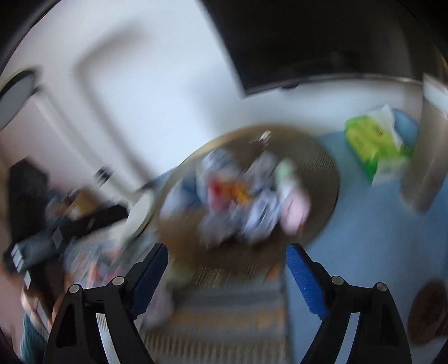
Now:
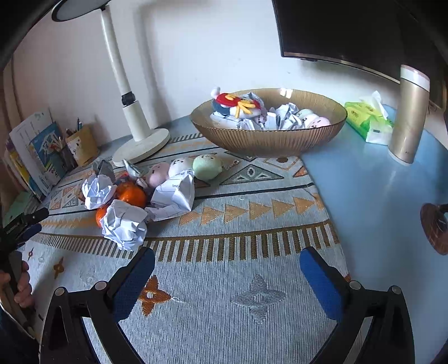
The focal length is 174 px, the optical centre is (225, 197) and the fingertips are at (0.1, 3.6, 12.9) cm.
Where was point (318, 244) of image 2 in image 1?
[268, 360]
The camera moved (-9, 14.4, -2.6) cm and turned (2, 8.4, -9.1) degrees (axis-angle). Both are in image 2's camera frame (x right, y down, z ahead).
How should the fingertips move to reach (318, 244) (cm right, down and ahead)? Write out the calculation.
In image 1: (268, 360)
Lens distortion: too large to triangulate
Estimated depth ≈ 14.6 cm
Right of the camera ≈ 9.0 cm
Down from the camera ≈ 4.6 cm
Offset = (right, down, depth) - fingertips = (9.0, 4.6, 14.6) - (0.1, 3.6, 12.9) = (8.9, 1.0, 1.7) cm
Between the fingers? no
